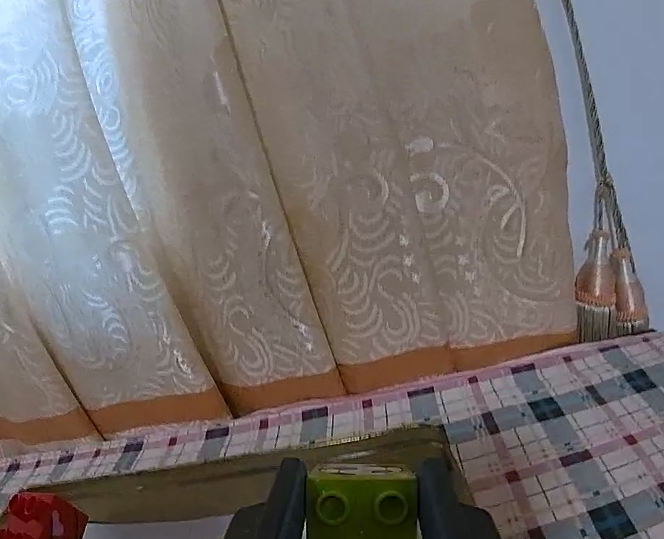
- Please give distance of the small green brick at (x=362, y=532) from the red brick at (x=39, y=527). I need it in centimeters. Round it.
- About 12 centimetres
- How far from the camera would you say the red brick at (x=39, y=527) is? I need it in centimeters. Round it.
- About 11 centimetres
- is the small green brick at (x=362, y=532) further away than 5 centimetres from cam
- Yes
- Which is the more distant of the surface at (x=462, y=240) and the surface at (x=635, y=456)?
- The surface at (x=462, y=240)
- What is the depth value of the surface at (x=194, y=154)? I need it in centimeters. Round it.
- About 30 centimetres
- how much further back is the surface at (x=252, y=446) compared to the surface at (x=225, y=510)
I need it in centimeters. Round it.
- About 8 centimetres
